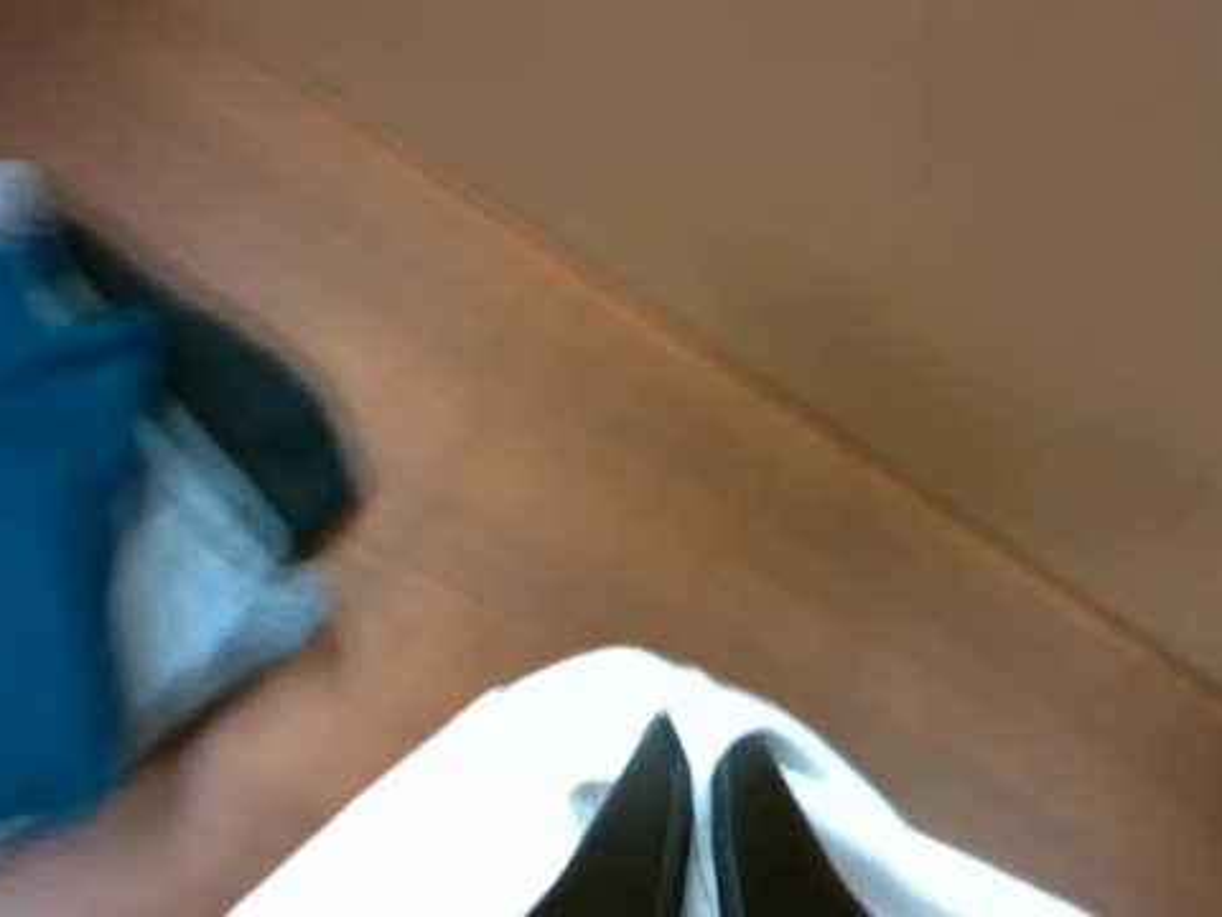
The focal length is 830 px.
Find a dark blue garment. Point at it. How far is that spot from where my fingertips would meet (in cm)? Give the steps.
Where the fingertips would meet: at (700, 754), depth ~ 9.5 cm
Dark blue garment: at (21, 390), depth ~ 35.2 cm
Ahead = object depth - fingertip depth = 35.2 - 9.5 = 25.7 cm
Right of the fingertips ~ -29.5 cm
Down from the fingertips ~ -6.4 cm
Straight-line distance = sqrt(ahead**2 + right**2 + down**2) = sqrt(25.7**2 + (-29.5)**2 + (-6.4)**2) = 39.6 cm
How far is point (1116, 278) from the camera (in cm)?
45.0
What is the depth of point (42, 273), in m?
0.39
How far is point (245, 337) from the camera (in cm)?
45.0
